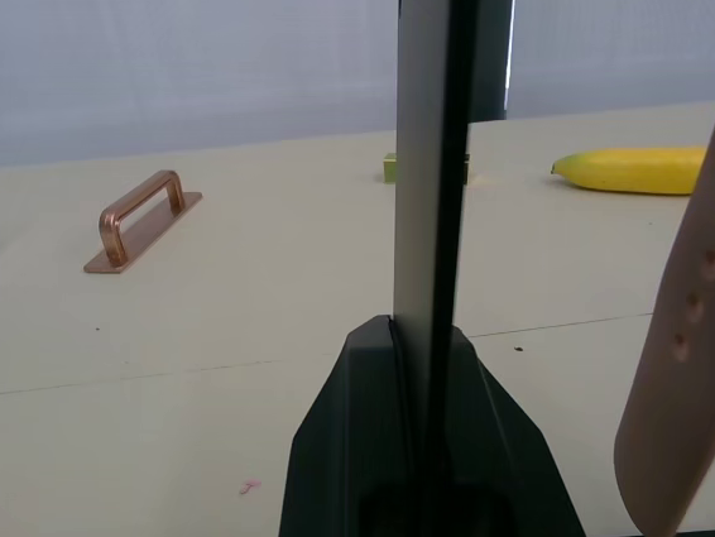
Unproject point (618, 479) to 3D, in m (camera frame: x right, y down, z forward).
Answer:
(0.044, 0.035, 0.081)

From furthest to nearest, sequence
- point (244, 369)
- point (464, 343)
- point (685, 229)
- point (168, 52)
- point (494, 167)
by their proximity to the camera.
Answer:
1. point (168, 52)
2. point (494, 167)
3. point (244, 369)
4. point (464, 343)
5. point (685, 229)

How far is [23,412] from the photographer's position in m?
0.218

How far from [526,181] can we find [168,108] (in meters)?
0.515

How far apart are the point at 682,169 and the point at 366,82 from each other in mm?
459

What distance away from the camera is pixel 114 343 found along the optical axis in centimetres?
25.9

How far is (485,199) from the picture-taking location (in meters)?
0.391

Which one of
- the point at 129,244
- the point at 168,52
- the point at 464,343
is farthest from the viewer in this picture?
the point at 168,52

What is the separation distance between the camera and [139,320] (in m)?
0.278

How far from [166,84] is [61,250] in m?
0.401

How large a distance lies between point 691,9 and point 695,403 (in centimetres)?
85.5

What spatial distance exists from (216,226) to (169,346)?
151mm

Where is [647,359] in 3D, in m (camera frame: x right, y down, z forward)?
(0.043, 0.014, 0.073)

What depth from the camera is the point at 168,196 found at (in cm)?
43.6

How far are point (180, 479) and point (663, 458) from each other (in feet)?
0.533

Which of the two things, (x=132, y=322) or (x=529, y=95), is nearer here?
(x=132, y=322)

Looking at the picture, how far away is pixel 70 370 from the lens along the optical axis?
0.793ft

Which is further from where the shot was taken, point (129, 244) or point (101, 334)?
point (129, 244)

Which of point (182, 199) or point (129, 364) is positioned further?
point (182, 199)

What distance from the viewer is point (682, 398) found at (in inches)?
2.52

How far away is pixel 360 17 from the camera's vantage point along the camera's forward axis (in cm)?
67.0

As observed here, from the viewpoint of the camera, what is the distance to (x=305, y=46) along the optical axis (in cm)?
67.9

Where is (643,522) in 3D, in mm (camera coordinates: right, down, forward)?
(44, 39, 75)
